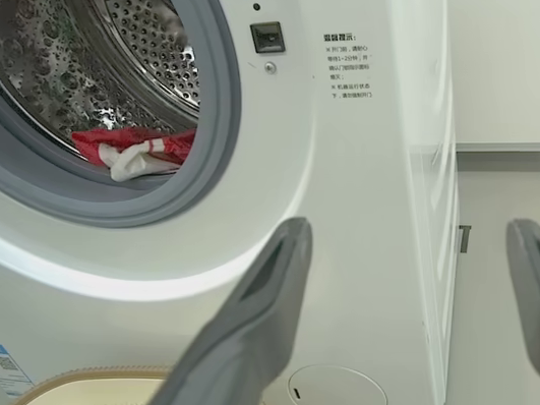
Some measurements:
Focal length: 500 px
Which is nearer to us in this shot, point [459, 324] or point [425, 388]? point [425, 388]
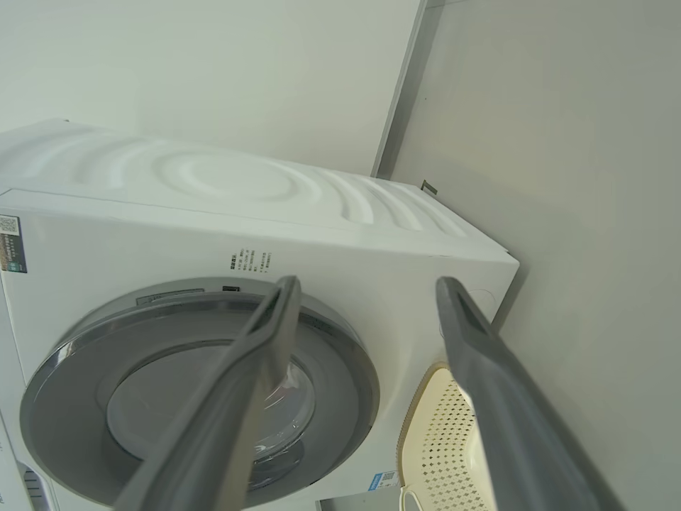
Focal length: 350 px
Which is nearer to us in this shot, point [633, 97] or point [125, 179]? point [633, 97]
